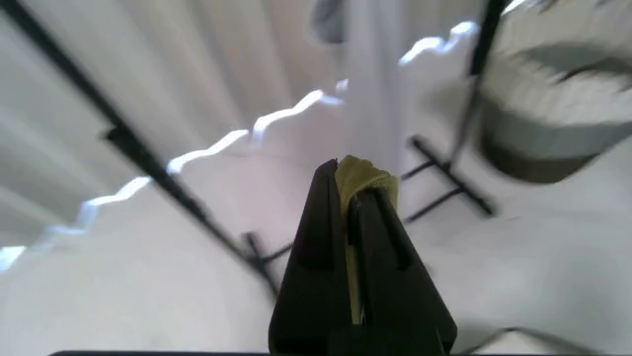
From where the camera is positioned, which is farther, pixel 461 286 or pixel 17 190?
pixel 17 190

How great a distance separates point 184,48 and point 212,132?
37.7cm

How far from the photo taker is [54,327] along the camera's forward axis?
109.6 centimetres

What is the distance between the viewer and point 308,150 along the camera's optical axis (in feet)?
4.39

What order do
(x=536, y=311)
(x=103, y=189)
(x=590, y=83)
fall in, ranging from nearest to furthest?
(x=590, y=83)
(x=536, y=311)
(x=103, y=189)

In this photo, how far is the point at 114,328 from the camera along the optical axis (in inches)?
41.69

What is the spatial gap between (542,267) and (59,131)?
5.178ft

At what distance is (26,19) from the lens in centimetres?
32.2

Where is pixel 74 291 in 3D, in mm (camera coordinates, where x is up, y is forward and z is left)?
(-409, 1162, 882)

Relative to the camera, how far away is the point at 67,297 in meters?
1.15

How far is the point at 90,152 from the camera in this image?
3.829ft

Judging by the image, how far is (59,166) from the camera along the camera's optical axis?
1148 millimetres

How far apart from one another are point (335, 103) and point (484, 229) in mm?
810

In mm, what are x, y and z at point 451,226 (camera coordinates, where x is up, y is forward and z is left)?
(-155, 1052, -448)

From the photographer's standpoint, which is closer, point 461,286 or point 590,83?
point 590,83

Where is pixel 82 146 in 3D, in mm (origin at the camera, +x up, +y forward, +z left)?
(117, 1135, 832)

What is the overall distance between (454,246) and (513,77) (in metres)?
0.52

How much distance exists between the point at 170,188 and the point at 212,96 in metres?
0.80

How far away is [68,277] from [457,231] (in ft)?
4.65

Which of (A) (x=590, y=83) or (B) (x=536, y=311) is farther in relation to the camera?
(B) (x=536, y=311)

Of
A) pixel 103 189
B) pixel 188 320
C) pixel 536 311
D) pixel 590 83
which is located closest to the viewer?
pixel 590 83

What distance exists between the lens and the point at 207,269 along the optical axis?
3.681ft

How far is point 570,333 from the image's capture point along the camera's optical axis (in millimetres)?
836
